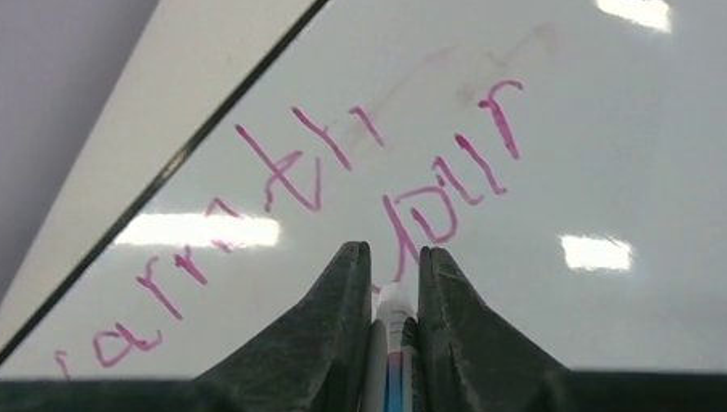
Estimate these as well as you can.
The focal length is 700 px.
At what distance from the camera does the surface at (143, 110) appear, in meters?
I'd estimate 0.774 m.
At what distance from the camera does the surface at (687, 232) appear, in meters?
I'd estimate 0.278 m.
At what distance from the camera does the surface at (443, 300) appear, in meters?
I'd estimate 0.107 m.
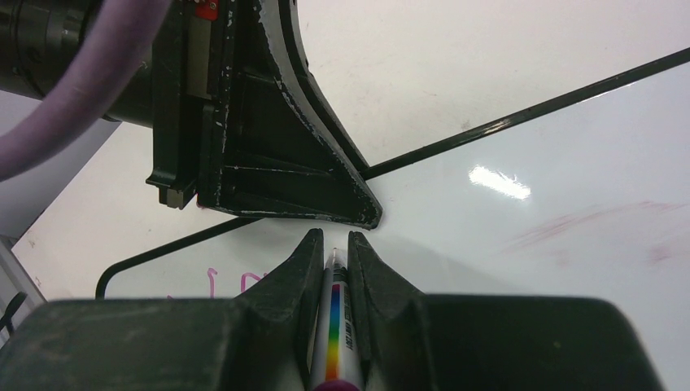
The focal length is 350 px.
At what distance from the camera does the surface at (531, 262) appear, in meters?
I'd estimate 0.178 m.
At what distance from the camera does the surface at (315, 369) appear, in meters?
I'd estimate 0.071 m.
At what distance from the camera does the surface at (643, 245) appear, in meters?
I'd estimate 0.171 m.
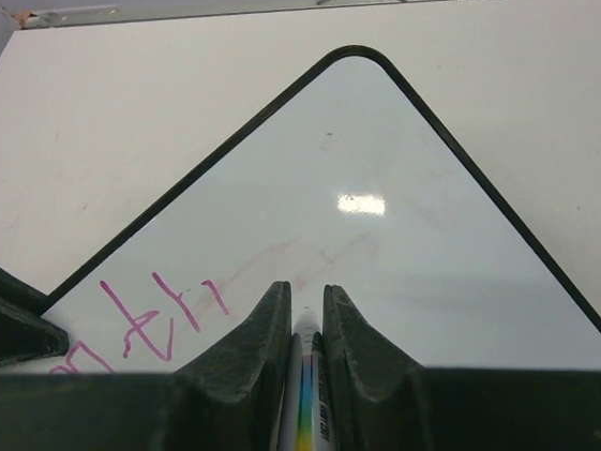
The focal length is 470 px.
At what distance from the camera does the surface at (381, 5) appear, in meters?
I'd estimate 0.525 m.
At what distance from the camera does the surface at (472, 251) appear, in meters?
I'd estimate 0.256 m.
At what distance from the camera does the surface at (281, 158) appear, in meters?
I'd estimate 0.251 m.
